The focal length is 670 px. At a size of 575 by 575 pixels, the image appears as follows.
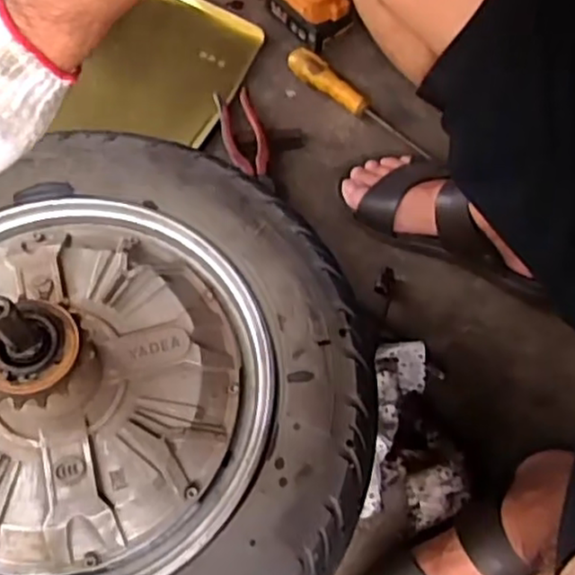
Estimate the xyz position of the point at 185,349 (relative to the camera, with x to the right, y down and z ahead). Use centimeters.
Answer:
(-6.4, 3.8, 41.7)

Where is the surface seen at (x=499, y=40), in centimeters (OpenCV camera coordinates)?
(14.5, -16.9, 46.2)

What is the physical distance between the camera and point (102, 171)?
477 millimetres

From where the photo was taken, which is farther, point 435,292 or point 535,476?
point 435,292

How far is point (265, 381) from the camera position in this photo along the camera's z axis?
429 millimetres

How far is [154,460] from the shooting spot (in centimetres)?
39.1

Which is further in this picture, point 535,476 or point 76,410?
point 535,476

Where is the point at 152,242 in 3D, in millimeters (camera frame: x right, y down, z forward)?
(-97, -32, 478)

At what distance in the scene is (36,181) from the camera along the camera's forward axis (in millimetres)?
471

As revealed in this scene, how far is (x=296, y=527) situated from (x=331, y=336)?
4.65 inches

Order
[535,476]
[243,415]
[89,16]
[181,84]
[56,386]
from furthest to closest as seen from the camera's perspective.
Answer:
[181,84], [535,476], [243,415], [56,386], [89,16]

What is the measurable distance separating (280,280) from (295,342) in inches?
1.77

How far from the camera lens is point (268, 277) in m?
0.450

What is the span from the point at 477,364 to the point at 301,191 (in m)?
0.264

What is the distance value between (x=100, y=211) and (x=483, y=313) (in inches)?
16.36

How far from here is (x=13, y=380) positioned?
34.9cm

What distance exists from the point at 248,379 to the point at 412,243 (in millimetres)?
331

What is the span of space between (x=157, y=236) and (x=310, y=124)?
0.374m

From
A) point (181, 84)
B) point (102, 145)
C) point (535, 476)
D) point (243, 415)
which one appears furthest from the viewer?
point (181, 84)

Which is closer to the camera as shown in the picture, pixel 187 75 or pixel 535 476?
pixel 535 476

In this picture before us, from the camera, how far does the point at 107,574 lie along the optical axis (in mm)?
388

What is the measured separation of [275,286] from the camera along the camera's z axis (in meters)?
0.447

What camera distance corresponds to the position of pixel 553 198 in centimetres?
47.9
